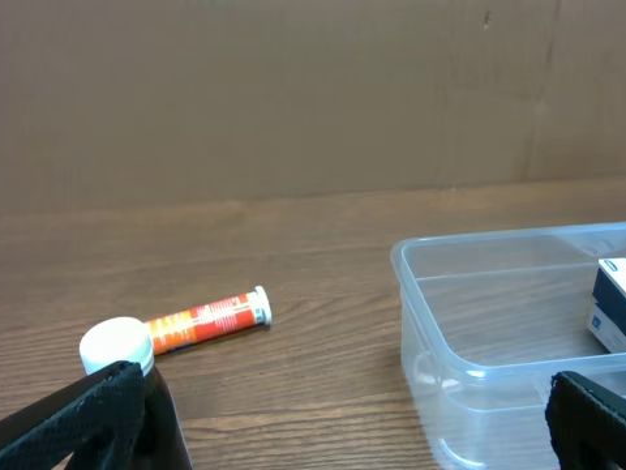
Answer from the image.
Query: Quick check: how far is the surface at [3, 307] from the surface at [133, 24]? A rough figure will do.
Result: 336 mm
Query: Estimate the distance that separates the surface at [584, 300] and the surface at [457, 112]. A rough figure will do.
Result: 330 mm
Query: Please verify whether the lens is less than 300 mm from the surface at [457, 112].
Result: No
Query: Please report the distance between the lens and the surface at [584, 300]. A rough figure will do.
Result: 345 mm
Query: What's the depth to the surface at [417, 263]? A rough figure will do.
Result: 300 mm
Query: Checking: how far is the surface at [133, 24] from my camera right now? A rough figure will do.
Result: 506 mm
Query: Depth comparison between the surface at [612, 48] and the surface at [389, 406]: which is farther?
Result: The surface at [612, 48]
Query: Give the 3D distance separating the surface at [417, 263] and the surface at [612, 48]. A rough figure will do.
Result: 508 mm
